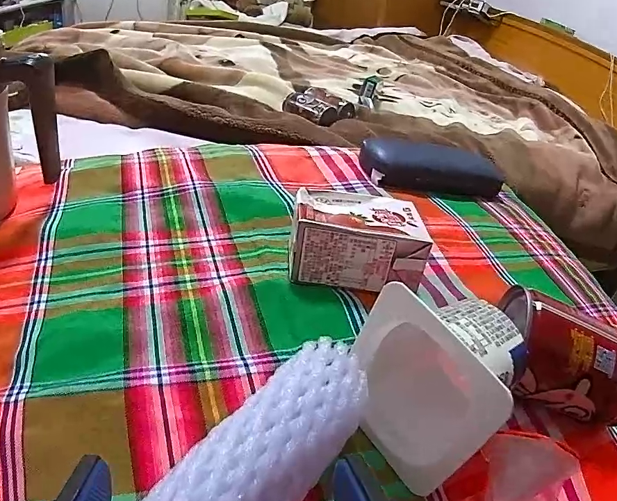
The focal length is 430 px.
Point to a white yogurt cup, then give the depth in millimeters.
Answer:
(433,385), 135 millimeters

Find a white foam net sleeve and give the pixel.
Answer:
[231, 496]

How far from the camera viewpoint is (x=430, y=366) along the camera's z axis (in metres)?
0.136

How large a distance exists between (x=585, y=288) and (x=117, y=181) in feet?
1.212

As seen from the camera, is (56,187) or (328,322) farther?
(56,187)

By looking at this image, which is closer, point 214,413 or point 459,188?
point 214,413

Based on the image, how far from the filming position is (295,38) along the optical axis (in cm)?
162.4

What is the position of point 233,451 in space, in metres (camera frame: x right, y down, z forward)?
(-0.020, 0.055, 0.108)

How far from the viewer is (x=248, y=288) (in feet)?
0.712

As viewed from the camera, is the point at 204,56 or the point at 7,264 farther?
the point at 204,56

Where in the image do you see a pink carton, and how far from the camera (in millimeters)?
(356, 242), 213 millimeters

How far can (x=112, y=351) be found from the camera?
0.168 meters

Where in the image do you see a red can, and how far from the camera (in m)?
(579, 364), 0.164 m

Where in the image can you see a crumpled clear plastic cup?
(520, 493)

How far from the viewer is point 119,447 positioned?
132 mm

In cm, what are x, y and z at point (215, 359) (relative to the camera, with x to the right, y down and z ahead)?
(-3.9, 4.6, 17.5)

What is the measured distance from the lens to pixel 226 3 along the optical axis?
7.086ft

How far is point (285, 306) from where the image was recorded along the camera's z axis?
0.689 feet

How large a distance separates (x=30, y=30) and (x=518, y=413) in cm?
232.7

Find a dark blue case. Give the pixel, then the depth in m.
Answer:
[433, 169], 0.360 m

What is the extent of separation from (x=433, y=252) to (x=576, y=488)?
6.73 inches

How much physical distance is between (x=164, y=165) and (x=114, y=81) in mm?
442

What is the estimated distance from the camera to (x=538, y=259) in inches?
12.22
